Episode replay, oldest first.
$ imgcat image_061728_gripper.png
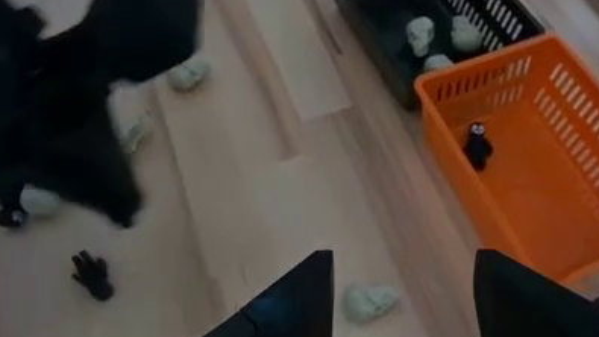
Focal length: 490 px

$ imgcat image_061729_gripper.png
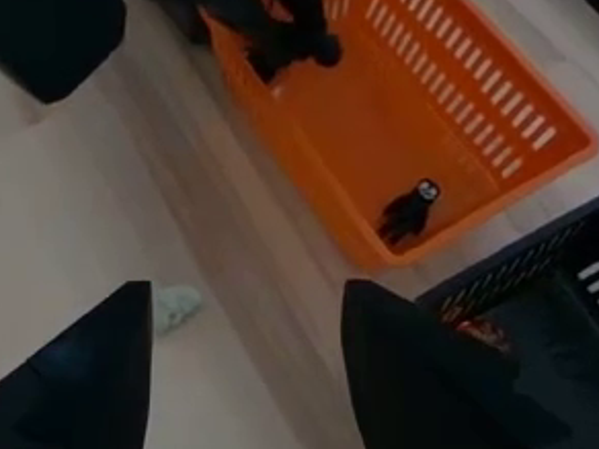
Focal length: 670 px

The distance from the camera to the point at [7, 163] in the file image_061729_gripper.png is 312 millimetres.
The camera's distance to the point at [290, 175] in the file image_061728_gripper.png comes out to 347 millimetres.
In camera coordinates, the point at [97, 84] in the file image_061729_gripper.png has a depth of 339 millimetres.
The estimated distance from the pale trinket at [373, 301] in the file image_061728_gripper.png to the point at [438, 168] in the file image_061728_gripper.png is 111 millimetres.
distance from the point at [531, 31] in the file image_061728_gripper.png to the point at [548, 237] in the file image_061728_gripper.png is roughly 146 millimetres
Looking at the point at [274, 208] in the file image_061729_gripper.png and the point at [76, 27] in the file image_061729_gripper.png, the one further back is the point at [274, 208] in the file image_061729_gripper.png.
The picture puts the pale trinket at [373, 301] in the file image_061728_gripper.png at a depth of 286 millimetres.
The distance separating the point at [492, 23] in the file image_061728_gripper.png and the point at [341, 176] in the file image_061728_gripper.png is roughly 170 millimetres.
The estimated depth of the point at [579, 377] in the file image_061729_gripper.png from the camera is 320 millimetres.
